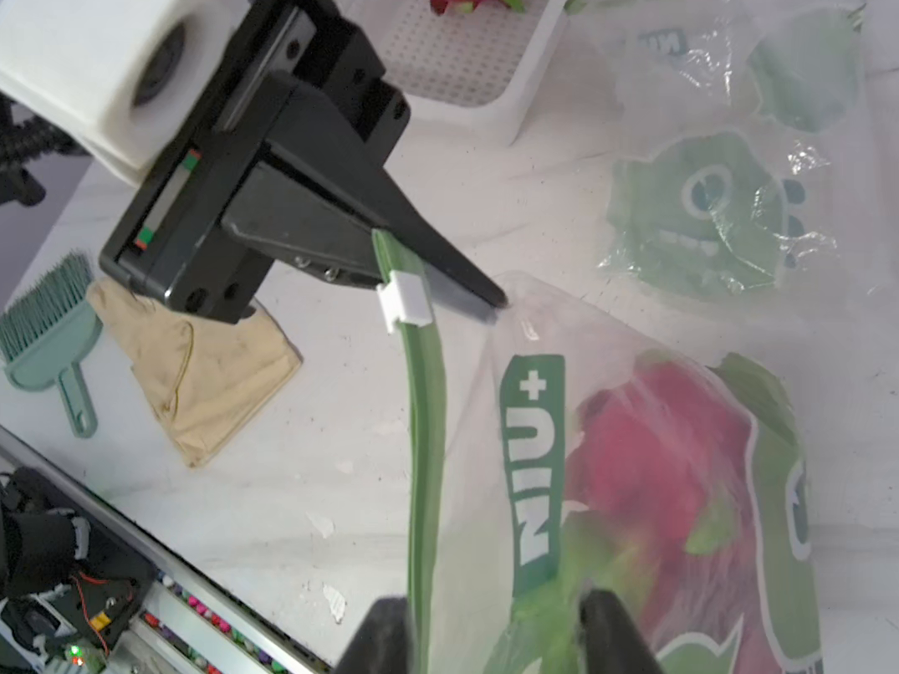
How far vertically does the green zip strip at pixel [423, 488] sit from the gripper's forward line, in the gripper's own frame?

0.8 centimetres up

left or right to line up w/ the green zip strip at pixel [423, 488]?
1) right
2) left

2)

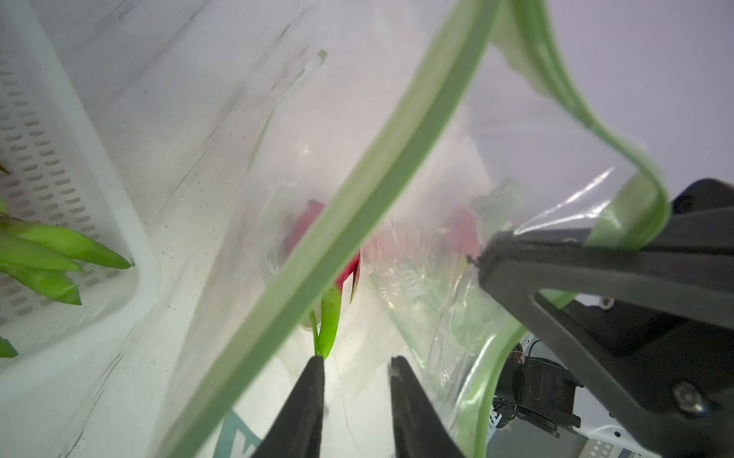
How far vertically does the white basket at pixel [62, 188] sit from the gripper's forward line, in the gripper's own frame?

0.6 centimetres up

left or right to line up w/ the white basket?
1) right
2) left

2)

